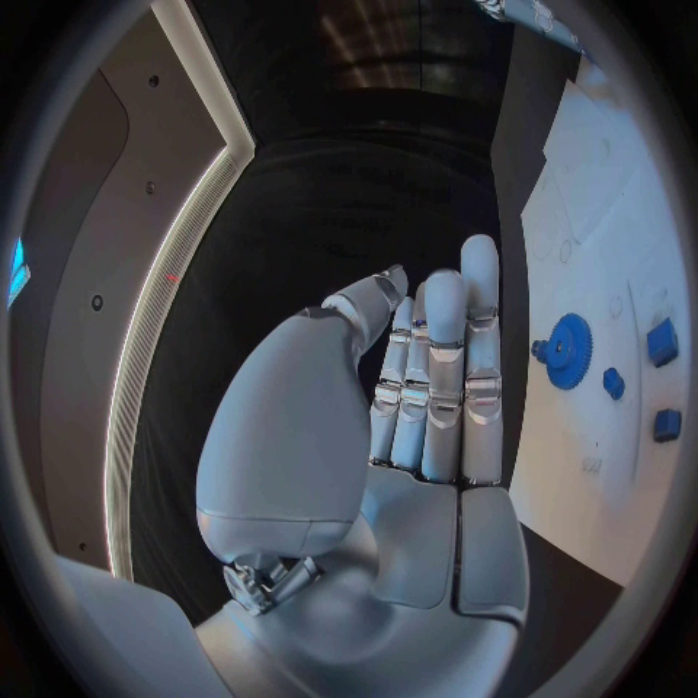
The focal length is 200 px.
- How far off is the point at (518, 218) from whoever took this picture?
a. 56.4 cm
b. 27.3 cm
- b
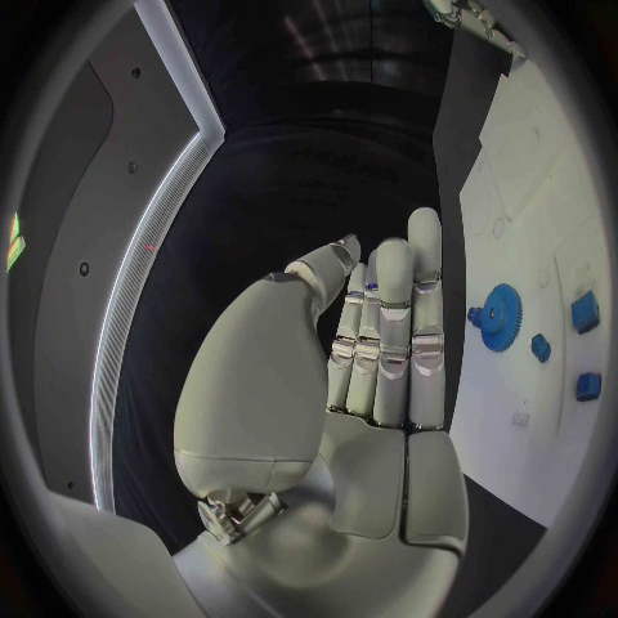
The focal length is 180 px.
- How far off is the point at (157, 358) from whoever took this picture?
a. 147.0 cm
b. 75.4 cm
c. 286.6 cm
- b
